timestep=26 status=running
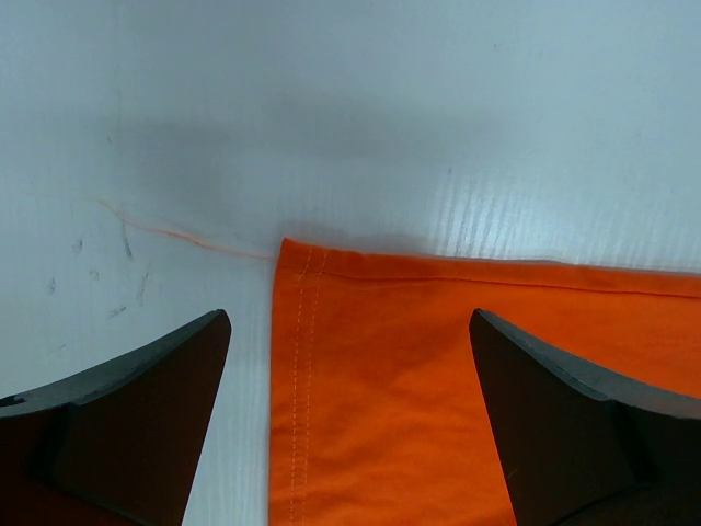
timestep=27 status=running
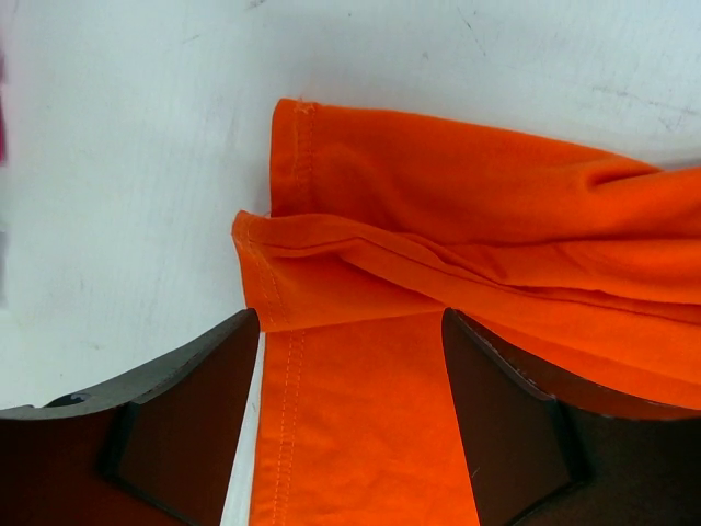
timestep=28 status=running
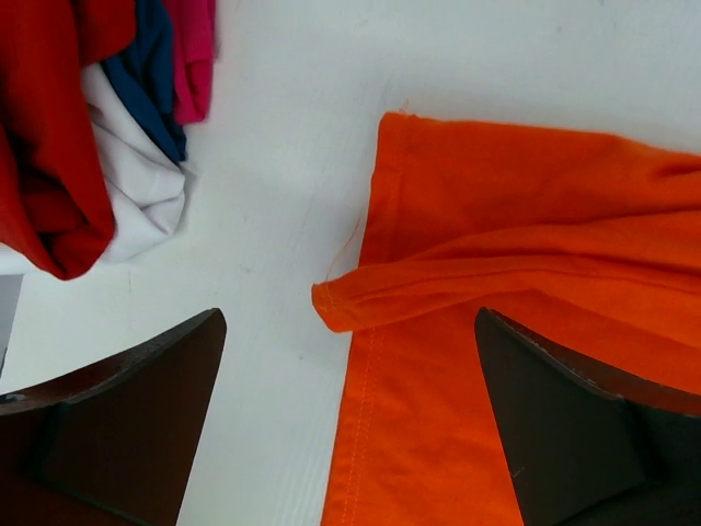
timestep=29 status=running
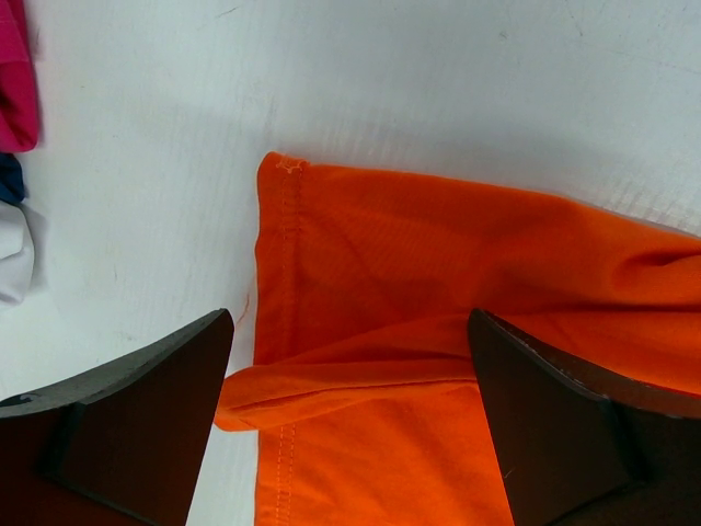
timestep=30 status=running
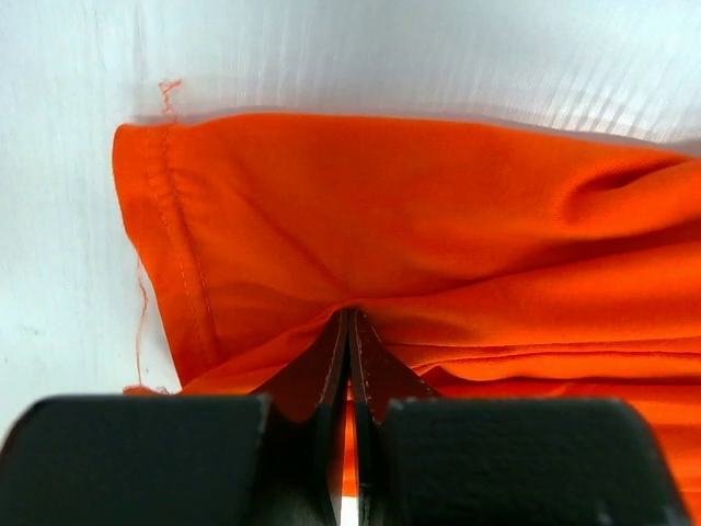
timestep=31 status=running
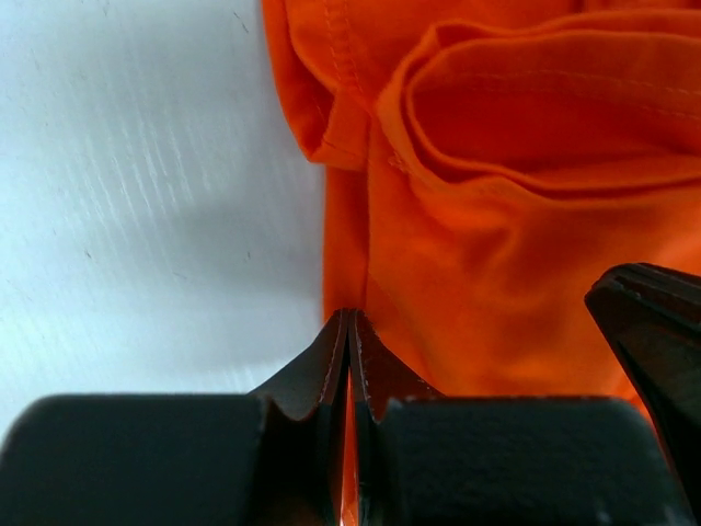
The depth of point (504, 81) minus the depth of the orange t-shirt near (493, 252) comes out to -0.028 m.
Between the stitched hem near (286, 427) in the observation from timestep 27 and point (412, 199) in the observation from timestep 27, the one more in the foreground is point (412, 199) in the observation from timestep 27.
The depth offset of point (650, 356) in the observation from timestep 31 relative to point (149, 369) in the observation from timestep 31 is -0.075 m.
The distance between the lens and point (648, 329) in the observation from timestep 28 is 0.190 m.
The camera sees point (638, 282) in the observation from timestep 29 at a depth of 0.134 m.
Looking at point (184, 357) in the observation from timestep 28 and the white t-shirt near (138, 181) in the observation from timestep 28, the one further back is the white t-shirt near (138, 181) in the observation from timestep 28.
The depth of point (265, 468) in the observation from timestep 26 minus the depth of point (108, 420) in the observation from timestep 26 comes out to 0.128 m.
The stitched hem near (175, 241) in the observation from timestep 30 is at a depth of 0.145 m.
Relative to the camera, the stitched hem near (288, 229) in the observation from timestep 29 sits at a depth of 0.173 m.
